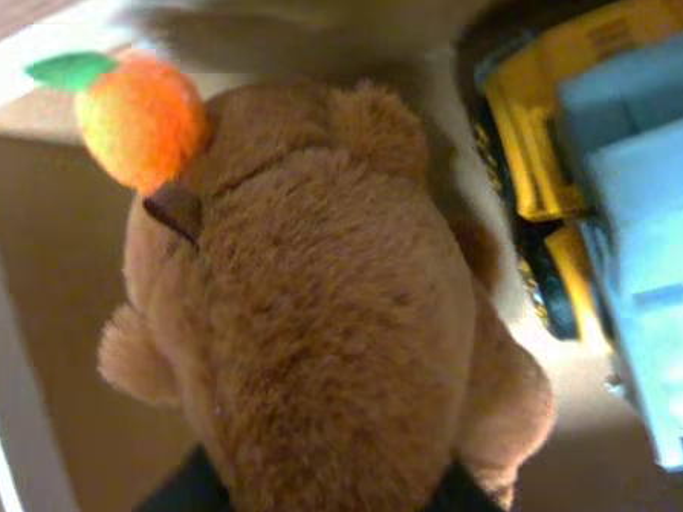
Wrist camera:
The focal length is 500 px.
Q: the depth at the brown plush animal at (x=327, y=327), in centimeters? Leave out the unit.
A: 7.0
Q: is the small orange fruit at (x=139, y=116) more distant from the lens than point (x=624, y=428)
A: No
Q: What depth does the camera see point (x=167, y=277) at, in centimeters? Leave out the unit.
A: 7.8
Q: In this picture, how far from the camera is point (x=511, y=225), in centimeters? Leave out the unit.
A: 16.8
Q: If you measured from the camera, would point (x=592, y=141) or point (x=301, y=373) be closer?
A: point (x=301, y=373)
